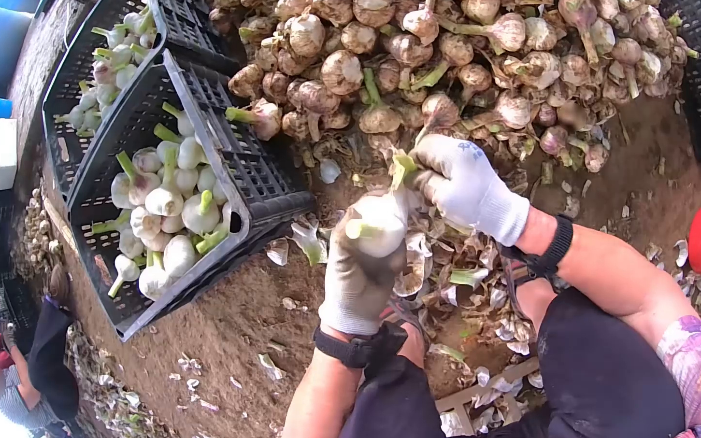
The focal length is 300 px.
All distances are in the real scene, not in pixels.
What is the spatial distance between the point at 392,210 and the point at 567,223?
174mm

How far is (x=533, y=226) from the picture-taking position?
23.3 centimetres

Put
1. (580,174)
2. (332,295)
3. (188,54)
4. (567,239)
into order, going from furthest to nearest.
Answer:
(580,174) > (188,54) > (332,295) > (567,239)

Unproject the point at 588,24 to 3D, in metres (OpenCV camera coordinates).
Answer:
(0.304, -0.252, 0.228)

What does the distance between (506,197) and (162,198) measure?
44.9 cm

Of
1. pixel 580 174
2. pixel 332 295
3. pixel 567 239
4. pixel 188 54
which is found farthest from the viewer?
pixel 580 174

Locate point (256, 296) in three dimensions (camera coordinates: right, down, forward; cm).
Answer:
(-19.2, 15.7, 56.9)

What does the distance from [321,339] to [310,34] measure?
0.368 m

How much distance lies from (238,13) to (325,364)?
592 mm

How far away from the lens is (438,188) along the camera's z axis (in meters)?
0.261

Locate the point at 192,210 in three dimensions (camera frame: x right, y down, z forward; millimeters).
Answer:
(-247, -11, 417)

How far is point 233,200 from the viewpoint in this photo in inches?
11.67

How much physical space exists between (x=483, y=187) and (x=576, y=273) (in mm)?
132

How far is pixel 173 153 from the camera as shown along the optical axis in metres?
0.403

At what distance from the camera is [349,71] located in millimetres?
352

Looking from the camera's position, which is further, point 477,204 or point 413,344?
point 413,344

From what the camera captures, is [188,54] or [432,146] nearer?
[432,146]

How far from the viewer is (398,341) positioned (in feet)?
1.059

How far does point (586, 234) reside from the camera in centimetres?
21.7

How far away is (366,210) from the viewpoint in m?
0.281

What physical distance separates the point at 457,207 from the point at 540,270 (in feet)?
0.372

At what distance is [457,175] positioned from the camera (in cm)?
24.5

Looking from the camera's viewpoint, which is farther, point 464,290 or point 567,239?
point 464,290
